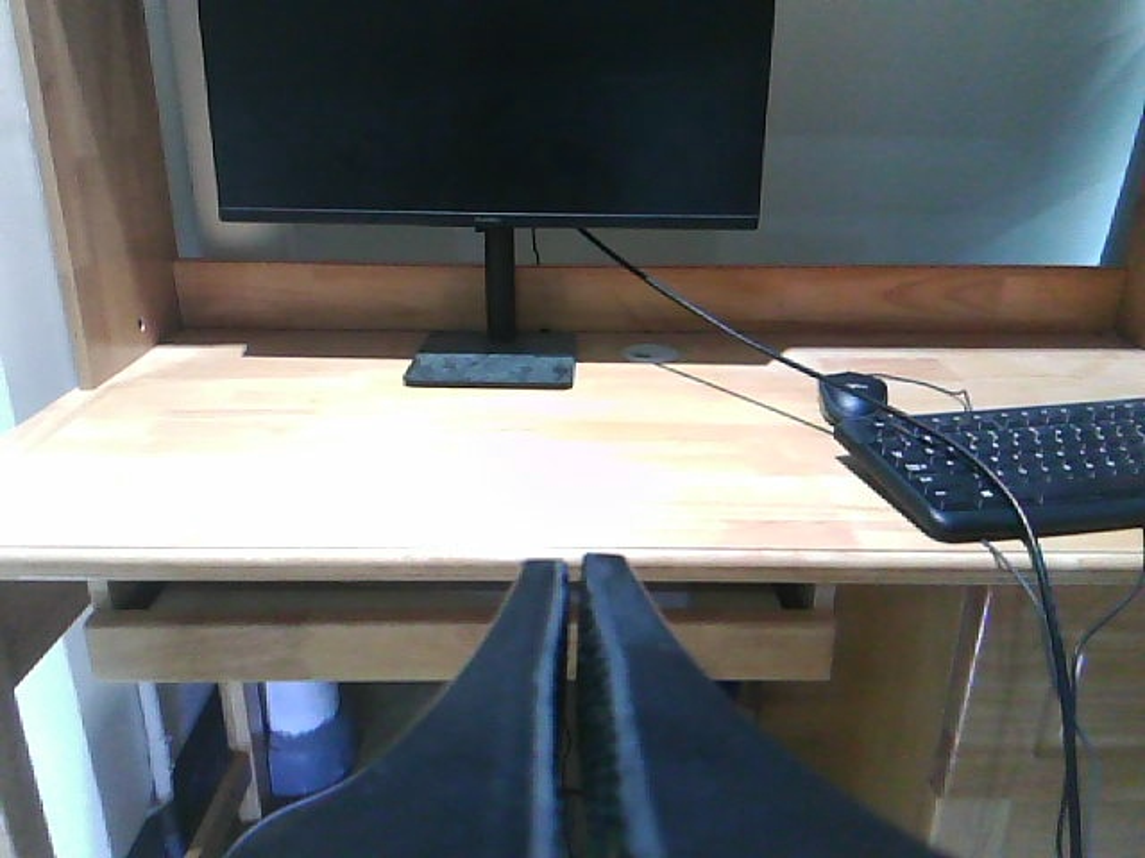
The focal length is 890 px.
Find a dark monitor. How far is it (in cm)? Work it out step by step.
Location: (494, 117)
Opposite edges: (219, 181), (759, 181)
Size in pixels = 759 - 219 = 540 px
Real size ≈ 53.9 cm
Distance = focal length * real size / size in pixels = 890 * 53.9 / 540 = 88.8 cm
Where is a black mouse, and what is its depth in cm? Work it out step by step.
Location: (841, 403)
Opposite edges: (820, 398), (886, 398)
Size in pixels = 886 - 820 = 66 px
Real size ≈ 6.1 cm
Distance = focal length * real size / size in pixels = 890 * 6.1 / 66 = 82.3 cm
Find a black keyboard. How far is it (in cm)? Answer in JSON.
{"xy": [1070, 460], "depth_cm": 69.0}
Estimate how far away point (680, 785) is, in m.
0.068
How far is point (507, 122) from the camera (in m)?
0.894
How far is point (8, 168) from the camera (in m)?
0.801
